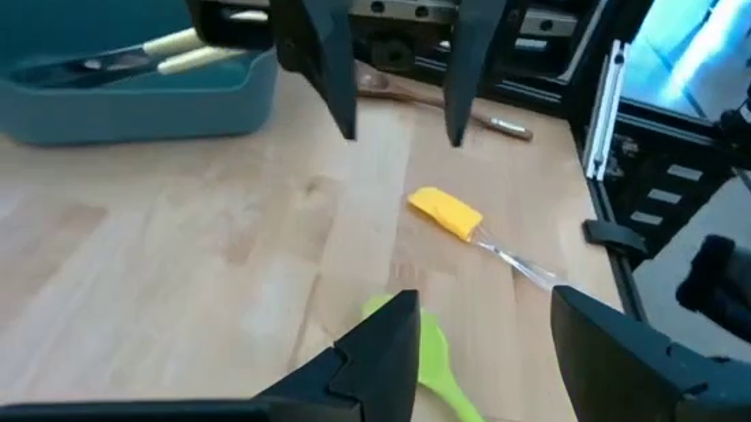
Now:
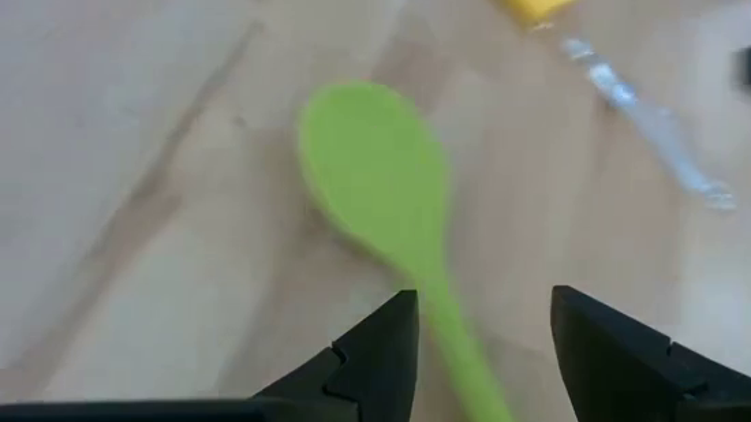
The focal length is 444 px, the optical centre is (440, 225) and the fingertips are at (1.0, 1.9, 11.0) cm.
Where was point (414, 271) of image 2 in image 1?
[441, 390]
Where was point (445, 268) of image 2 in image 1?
[455, 384]
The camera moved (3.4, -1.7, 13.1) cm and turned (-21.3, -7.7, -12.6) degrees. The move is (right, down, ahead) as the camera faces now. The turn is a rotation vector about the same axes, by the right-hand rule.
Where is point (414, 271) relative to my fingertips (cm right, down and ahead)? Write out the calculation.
Match in image 1: (441, 390)
Lens distortion: small
Corrected for the turn = (441, 390) rotated by (21.3, 7.7, 12.6) degrees = (483, 222)
Shift in x = 483 - 414 = 69 px
Pixels from centre = 483 - 440 = 43 px
Depth = (focal length · move right - pixels from centre · move ahead) / shift = (444 · 3.4 - 43 · 13.1) / 69 = (1509.6 - 563.3) / 69 = 946.3 / 69 = 13.7 cm
Right of the camera = (x - centre x) · depth / focal length = (414 - 440) · 13.7 / 444 = -0.8 cm
Down from the camera = (y - centre y) · depth / focal length = (271 - 225) · 13.7 / 444 = 1.4 cm
From the fingertips = (right, down, depth) - fingertips = (-0.8, 1.4, 13.7) - (1.0, 1.9, 11.0) = (-1.8, -0.5, 2.7) cm
Would closing now pinch that exact spot? no
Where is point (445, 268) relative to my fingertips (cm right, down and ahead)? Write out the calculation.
Match in image 1: (455, 384)
Lens distortion: small
Corrected for the turn = (455, 384) rotated by (21.3, 7.7, 12.6) degrees = (497, 220)
Shift in x = 497 - 445 = 52 px
Pixels from centre = 497 - 440 = 57 px
Depth = (focal length · move right - pixels from centre · move ahead) / shift = (444 · 3.4 - 57 · 13.1) / 52 = (1509.6 - 746.7) / 52 = 762.9 / 52 = 14.7 cm
Right of the camera = (x - centre x) · depth / focal length = (445 - 440) · 14.7 / 444 = 0.2 cm
Down from the camera = (y - centre y) · depth / focal length = (268 - 225) · 14.7 / 444 = 1.4 cm
From the fingertips = (right, down, depth) - fingertips = (0.2, 1.4, 14.7) - (1.0, 1.9, 11.0) = (-0.8, -0.5, 3.7) cm
Would closing now pinch that exact spot? no
